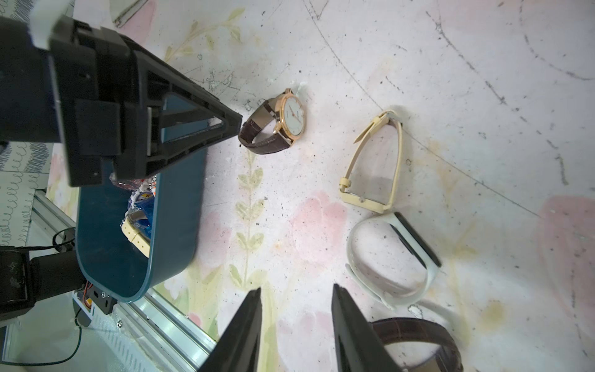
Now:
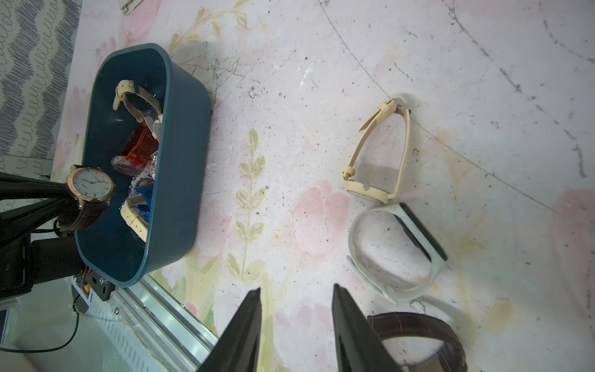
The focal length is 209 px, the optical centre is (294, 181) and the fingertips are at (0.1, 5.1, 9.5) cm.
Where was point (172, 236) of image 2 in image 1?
[174, 250]
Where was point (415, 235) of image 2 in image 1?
[410, 244]
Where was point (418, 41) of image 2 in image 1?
[408, 54]
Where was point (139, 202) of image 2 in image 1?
[140, 217]
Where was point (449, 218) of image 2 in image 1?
[442, 225]
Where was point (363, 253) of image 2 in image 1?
[361, 260]
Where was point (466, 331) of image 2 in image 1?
[461, 333]
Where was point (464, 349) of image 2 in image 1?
[459, 351]
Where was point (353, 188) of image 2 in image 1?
[350, 200]
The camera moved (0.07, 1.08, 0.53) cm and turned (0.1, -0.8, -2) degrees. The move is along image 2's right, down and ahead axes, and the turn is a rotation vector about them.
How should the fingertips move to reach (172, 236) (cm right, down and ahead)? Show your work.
In image 1: (174, 250)
Lens distortion: small, but non-square pixels can throw off triangulation
Depth ≈ 22.6 cm
Right of the camera ≈ -13.2 cm
Down from the camera ≈ 5.6 cm
From the fingertips = (right, down, depth) − fingertips = (-13.2, 5.6, 22.6) − (0.1, 5.1, 9.5) = (-13.3, 0.5, 13.1) cm
Would closing now pinch that exact spot? no
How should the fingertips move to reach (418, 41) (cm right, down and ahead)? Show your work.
In image 1: (408, 54)
Lens distortion: small
With the camera's turn undone = (408, 54) rotated by (-0.1, 0.8, 2) degrees = (416, 58)
Shift in y = 58 − 41 = 17 px
Pixels from centre = 58 − 181 = -123 px
Depth = (focal length × move down − pixels from centre × move ahead) / shift = (209 × 1.08 − (-123) × 0.53) / 17 = (225.72 − (-65.19)) / 17 = 290.91 / 17 = 17.1 cm
Right of the camera ≈ 10.2 cm
Down from the camera ≈ -10.8 cm
From the fingertips = (right, down, depth) − fingertips = (10.2, -10.8, 17.1) − (0.1, 5.1, 9.5) = (10.1, -15.9, 7.6) cm
Would closing now pinch that exact spot? no
